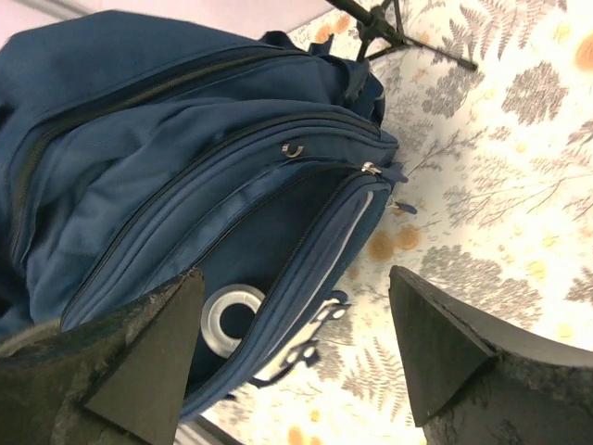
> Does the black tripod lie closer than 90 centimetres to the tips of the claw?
yes
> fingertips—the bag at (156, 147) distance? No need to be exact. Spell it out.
ten centimetres
